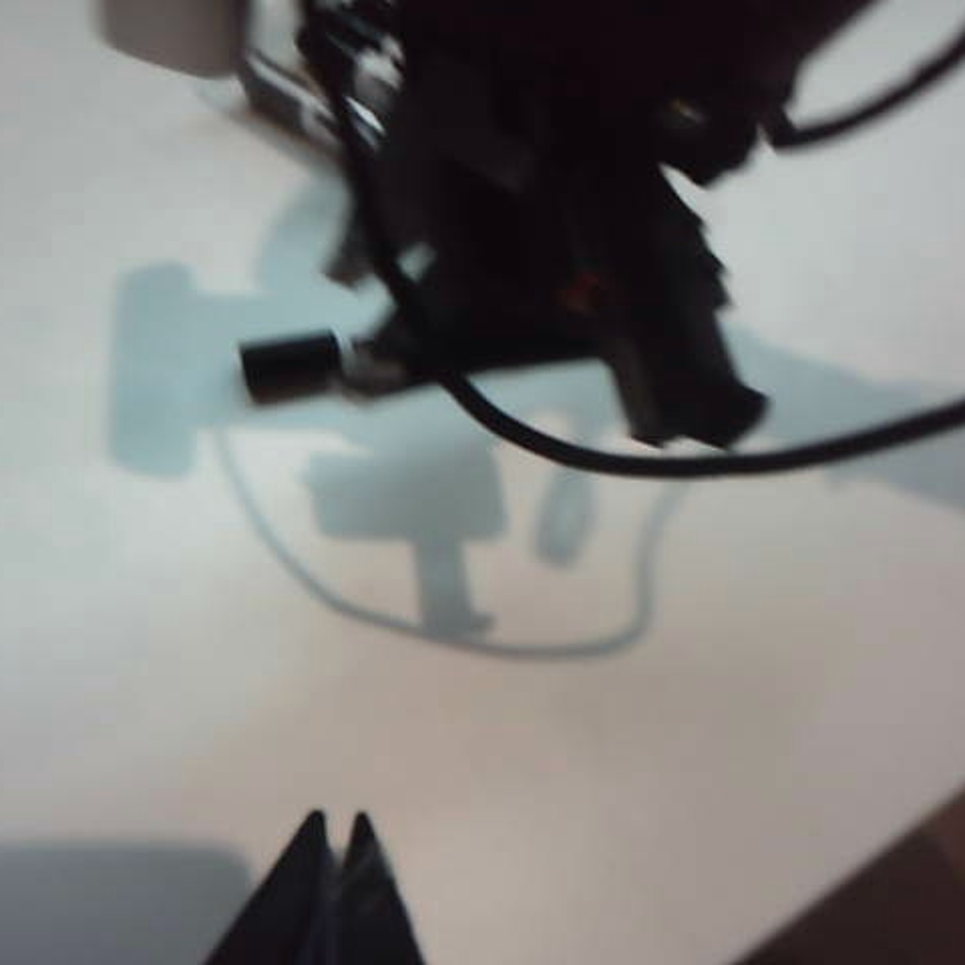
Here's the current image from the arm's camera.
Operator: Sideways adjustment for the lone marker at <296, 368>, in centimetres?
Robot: left by 3.4 cm
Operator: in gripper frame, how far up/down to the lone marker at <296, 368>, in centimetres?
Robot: down by 3.0 cm
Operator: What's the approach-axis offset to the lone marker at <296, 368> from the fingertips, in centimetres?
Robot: 21.1 cm
